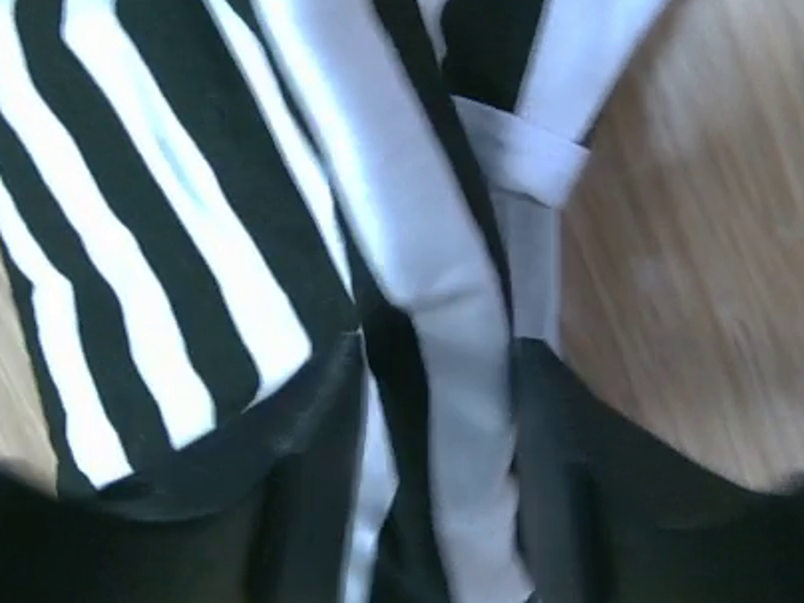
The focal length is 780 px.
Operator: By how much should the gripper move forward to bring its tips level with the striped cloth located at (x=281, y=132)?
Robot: 0.029 meters
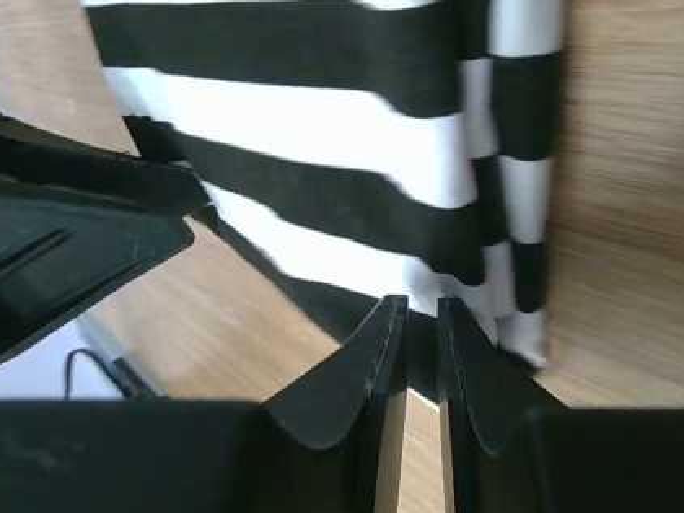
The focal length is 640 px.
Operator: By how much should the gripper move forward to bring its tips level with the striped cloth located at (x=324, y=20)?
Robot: 0.041 meters
